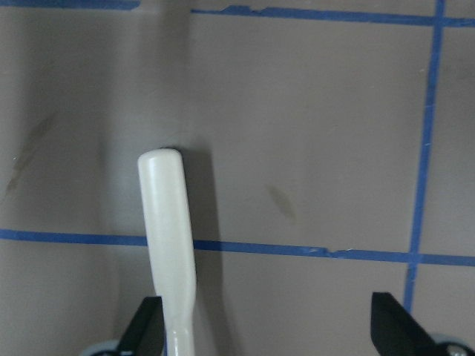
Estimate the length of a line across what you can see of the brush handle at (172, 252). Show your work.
Actual size ~ 4.1 cm
Opposite edges: (150, 255), (193, 250)
Size in the image = sqrt((193 - 150)**2 + (255 - 250)**2) = 43 px
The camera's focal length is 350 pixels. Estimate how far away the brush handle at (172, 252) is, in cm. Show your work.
Distance = focal length * actual size / size in the image = 350 * 4.1 / 43 = 33.4 cm
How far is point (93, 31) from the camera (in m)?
0.378
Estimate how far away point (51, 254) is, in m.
0.387
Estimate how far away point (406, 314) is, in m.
0.124
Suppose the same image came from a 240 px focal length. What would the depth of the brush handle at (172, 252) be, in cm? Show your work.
Distance = focal length * actual size / size in the image = 240 * 4.1 / 43 = 22.9 cm
